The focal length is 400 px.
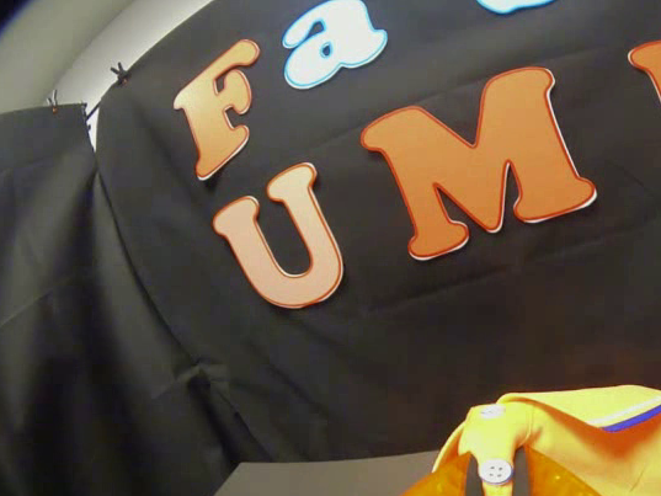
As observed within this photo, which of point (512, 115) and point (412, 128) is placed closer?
point (512, 115)

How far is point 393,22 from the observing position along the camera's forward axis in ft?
2.255

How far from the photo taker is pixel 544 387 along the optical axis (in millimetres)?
713

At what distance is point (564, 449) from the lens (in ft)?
0.359

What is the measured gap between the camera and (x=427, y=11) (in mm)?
652

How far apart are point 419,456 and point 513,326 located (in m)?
0.432

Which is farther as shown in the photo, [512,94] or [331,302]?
[331,302]

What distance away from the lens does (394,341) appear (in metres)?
0.835

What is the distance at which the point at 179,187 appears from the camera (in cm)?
102.4

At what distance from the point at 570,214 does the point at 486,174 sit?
0.583ft

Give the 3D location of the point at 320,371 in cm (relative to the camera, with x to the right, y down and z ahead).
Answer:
(-4.1, 34.1, 95.1)

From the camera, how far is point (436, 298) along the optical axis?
768 millimetres

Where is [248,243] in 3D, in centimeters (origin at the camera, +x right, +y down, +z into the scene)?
(-20.3, -1.6, 94.3)

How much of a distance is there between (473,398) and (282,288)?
1.723 ft

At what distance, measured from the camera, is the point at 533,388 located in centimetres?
72.4

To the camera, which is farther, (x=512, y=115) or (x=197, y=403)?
(x=197, y=403)

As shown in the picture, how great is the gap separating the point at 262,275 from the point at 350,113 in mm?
455

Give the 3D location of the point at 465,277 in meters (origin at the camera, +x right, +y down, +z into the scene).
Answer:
(0.261, 0.065, 0.732)

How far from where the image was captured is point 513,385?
0.742 metres

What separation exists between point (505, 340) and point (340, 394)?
17.96 inches

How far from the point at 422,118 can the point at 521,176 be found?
22.3 centimetres

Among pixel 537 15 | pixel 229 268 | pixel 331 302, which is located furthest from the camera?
pixel 229 268

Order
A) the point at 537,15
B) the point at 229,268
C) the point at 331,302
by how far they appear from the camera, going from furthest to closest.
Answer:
the point at 229,268
the point at 331,302
the point at 537,15
